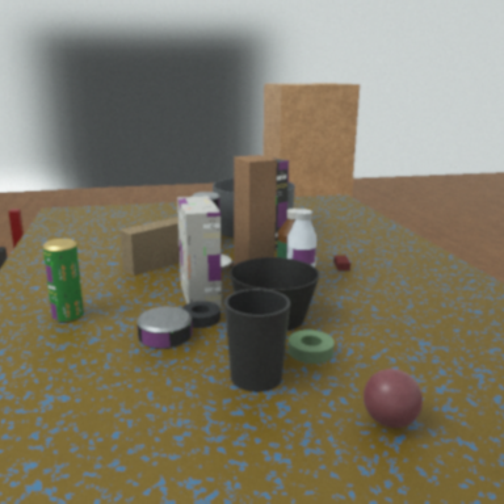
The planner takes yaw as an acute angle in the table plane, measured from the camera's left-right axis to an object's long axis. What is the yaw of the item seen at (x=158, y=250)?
Roughly 44 deg
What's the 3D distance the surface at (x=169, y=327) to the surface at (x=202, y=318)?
Roughly 8.1 centimeters
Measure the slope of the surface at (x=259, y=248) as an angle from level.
Roughly 90 deg
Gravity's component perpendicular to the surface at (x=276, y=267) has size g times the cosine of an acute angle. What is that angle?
Roughly 76 deg
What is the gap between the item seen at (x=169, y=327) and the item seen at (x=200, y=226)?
Roughly 5.9 centimeters
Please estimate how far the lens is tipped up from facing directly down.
Roughly 71 deg
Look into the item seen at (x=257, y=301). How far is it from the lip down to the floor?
Roughly 10.9 centimeters
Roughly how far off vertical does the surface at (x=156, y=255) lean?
Roughly 0 deg
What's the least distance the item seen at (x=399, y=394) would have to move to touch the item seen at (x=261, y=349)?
Roughly 11.2 centimeters
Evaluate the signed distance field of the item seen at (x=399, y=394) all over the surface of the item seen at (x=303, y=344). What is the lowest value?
Roughly 11.4 centimeters
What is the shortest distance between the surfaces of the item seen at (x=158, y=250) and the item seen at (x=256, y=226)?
Roughly 12.9 centimeters
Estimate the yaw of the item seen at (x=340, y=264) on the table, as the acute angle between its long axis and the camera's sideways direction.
Roughly 89 deg
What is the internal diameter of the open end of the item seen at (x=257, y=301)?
Roughly 7.8 centimeters
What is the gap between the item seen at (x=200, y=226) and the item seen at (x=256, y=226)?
Roughly 6.6 centimeters
